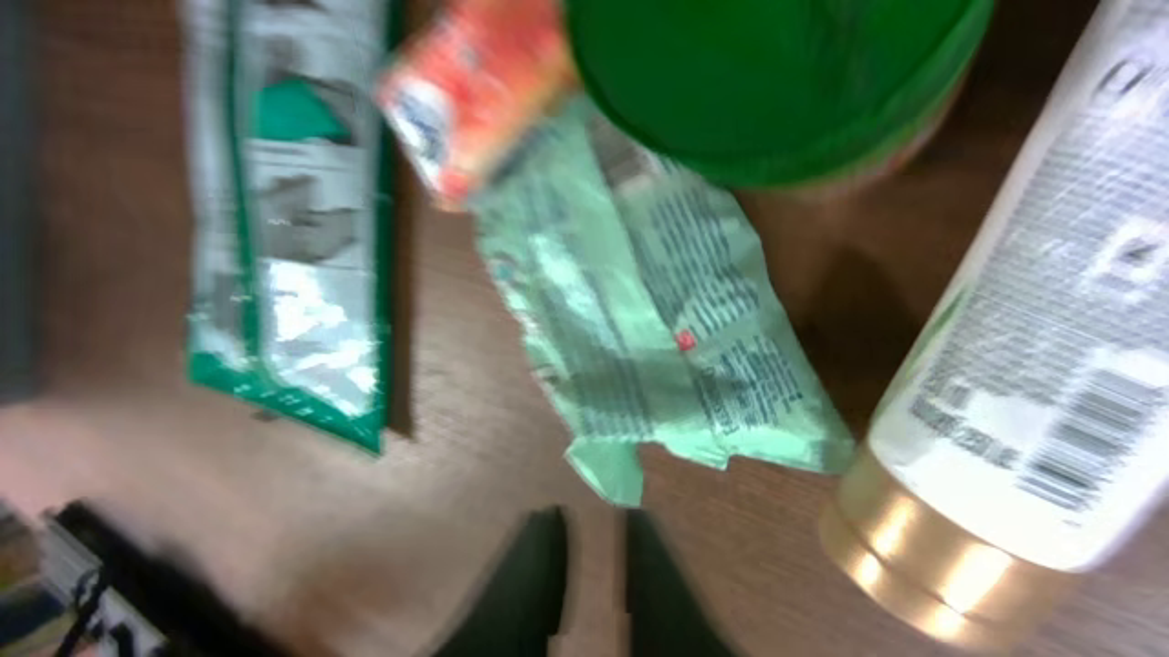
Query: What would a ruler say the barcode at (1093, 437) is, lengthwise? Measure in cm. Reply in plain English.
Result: around 2.6 centimeters
